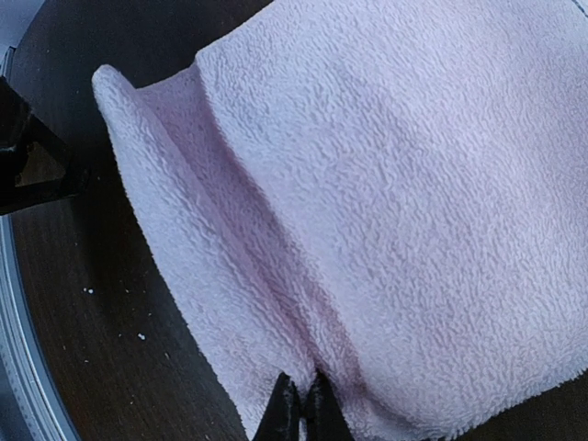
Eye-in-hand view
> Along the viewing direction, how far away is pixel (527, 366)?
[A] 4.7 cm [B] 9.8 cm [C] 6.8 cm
[C]
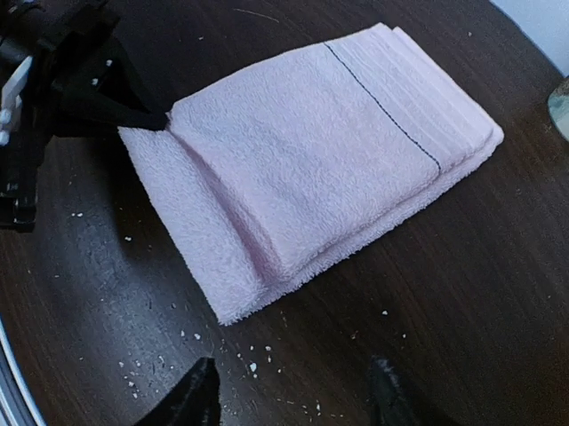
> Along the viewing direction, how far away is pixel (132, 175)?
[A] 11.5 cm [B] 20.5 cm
[B]
